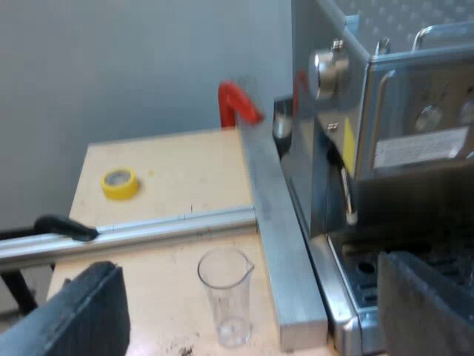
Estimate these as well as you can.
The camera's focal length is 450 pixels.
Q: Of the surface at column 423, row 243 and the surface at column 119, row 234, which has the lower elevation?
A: The surface at column 119, row 234.
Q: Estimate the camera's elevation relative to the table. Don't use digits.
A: Eighteen inches.
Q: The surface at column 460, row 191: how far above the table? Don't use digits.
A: Four inches.
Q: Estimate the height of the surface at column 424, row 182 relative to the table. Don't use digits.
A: Four inches.
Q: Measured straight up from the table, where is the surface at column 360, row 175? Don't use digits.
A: Nine inches.
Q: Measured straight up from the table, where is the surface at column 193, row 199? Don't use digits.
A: Zero inches.
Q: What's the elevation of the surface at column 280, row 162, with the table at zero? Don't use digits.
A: Two inches.
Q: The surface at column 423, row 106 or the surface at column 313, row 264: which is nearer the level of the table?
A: The surface at column 313, row 264.
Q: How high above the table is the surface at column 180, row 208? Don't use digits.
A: Zero inches.
